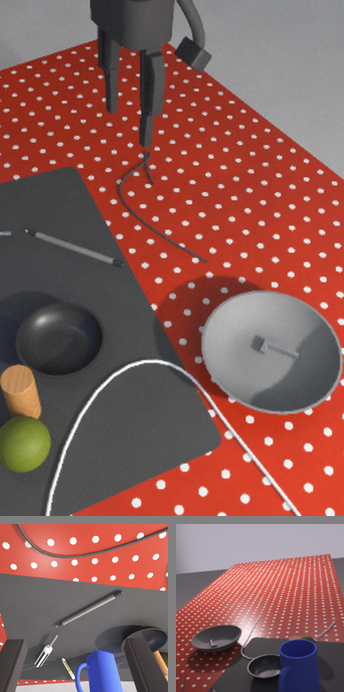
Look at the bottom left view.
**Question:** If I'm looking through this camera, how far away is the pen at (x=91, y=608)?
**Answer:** 24.6cm

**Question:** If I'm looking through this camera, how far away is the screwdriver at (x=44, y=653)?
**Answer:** 30.5cm

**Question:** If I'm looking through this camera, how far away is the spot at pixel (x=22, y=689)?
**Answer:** 210.8cm

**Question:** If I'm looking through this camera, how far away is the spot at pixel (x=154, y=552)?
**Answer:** 20.1cm

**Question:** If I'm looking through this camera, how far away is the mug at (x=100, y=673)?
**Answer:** 30.5cm

